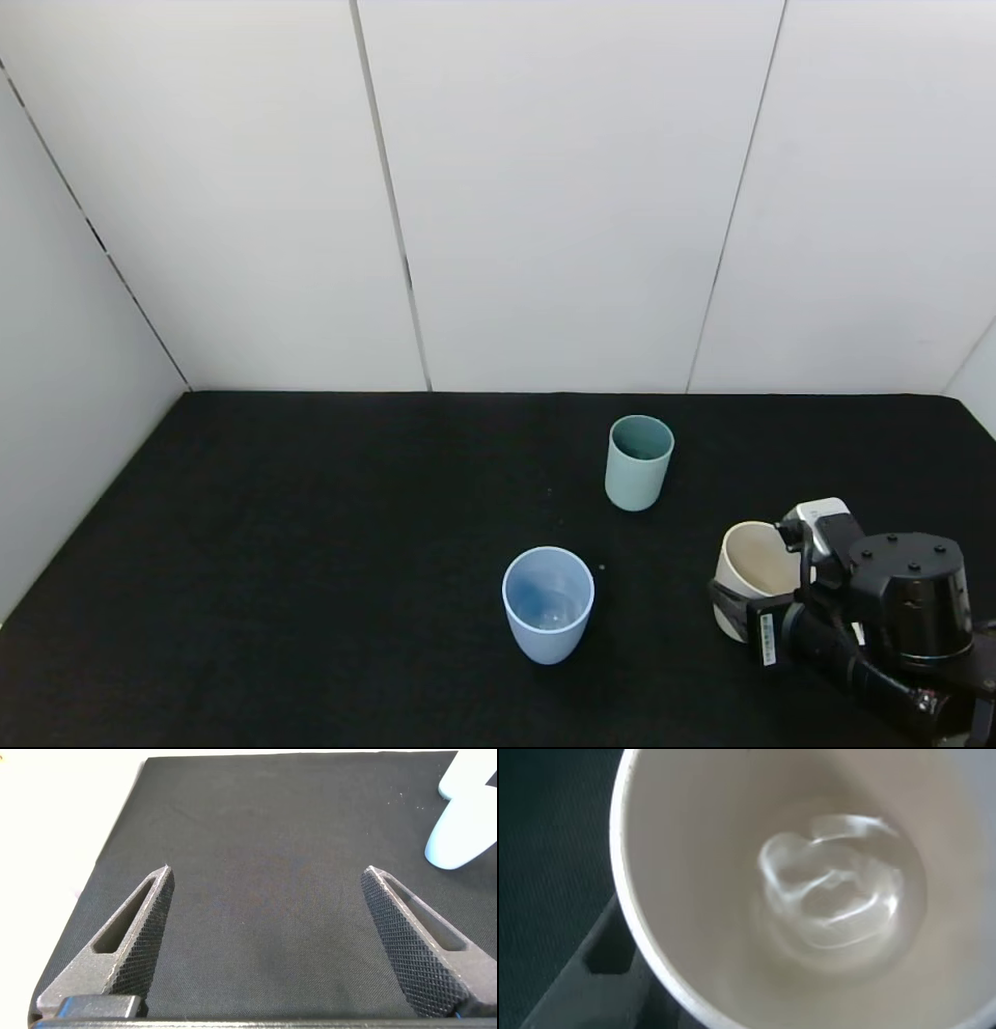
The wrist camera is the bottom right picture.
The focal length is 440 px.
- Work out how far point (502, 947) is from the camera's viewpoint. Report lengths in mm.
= 189
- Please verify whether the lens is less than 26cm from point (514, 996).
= yes
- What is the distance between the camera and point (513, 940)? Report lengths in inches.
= 7.4
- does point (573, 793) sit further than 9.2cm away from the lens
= yes
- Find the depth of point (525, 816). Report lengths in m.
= 0.196
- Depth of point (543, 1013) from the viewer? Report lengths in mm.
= 76
